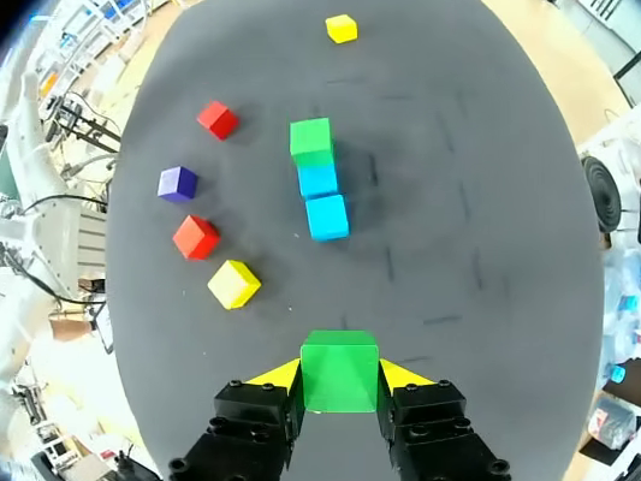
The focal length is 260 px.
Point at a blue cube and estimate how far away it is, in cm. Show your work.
Pixel: (326, 213)
Edge pixels: (323, 198), (331, 239)
Span in the image = sqrt((331 - 323)^2 + (239 - 198)^2) = 42 px
Actual span: about 3.4 cm
Depth = focal length * actual span / span in the image = 260 * 3.4 / 42 = 21.0 cm
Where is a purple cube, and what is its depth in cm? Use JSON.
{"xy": [177, 188], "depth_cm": 20.3}
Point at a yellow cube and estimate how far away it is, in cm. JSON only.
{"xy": [233, 284], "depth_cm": 19.5}
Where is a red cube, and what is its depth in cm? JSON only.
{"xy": [217, 117], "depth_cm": 20.4}
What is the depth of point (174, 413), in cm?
22.8
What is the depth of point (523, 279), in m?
0.214
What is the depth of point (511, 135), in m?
0.217
